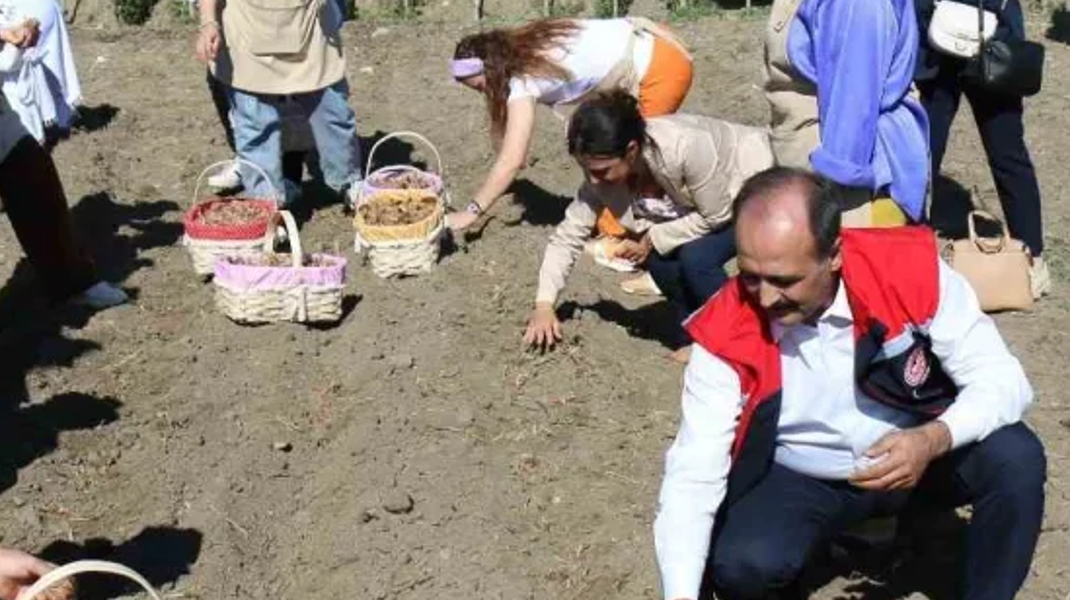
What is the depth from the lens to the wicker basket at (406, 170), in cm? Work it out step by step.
Edge pixels: (357, 186), (446, 186)
Physical size across the line of sight ≈ 37.8 cm
Apparent size = 446 − 357 = 89 px
Focal length ≈ 1620 px
Distance from the camera = focal length × physical size / apparent size = 1620 × 37.8 / 89 = 688.0 cm
